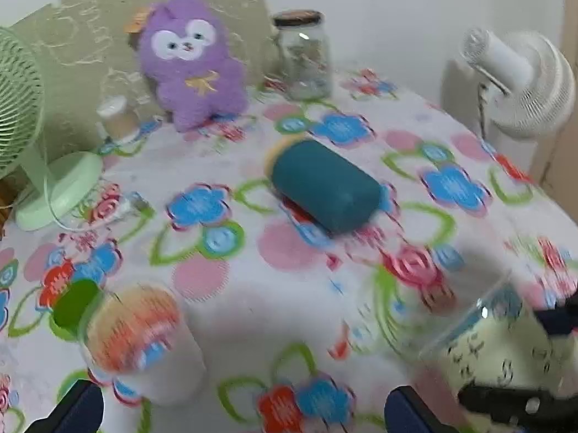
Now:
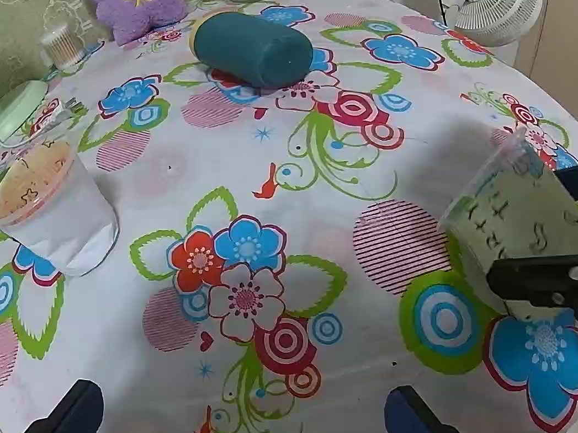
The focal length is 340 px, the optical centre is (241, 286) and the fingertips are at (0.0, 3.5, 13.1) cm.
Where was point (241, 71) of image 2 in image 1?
[317, 214]
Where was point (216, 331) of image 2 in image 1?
out of view
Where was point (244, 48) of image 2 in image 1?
[325, 196]
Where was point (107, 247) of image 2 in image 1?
[195, 383]
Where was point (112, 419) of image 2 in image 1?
out of view
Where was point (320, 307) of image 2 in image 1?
out of view
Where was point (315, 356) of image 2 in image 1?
out of view
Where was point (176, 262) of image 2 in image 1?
[263, 411]
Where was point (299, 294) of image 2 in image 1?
out of view
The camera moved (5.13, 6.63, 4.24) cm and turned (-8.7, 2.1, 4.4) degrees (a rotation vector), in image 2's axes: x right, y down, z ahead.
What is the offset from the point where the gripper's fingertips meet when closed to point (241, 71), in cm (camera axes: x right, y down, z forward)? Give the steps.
Same point in image 1: (317, 214)
Lens distortion: too large to triangulate
Estimated depth ≈ 24.0 cm
Right of the camera ≈ 0.0 cm
Down from the camera ≈ -17.8 cm
From the fingertips = (right, down, depth) − fingertips = (0.0, -17.8, 24.0) − (0.0, 3.5, 13.1) = (0.0, -21.3, 10.9) cm
If I closed now, would that point be between the fingertips? no
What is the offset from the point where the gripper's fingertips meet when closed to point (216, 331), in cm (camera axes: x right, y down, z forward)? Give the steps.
Same point in image 1: out of view, so can't triangulate
Estimated depth ≈ 17.9 cm
Right of the camera = (x − centre x) × depth ÷ focal length = (216 − 241) × 17.9 ÷ 340 = -1.3 cm
Down from the camera = (y − centre y) × depth ÷ focal length = (331 − 286) × 17.9 ÷ 340 = 2.4 cm
From the fingertips = (right, down, depth) − fingertips = (-1.3, 2.4, 17.9) − (0.0, 3.5, 13.1) = (-1.3, -1.1, 4.8) cm
If I closed now, would that point be between the fingertips? no
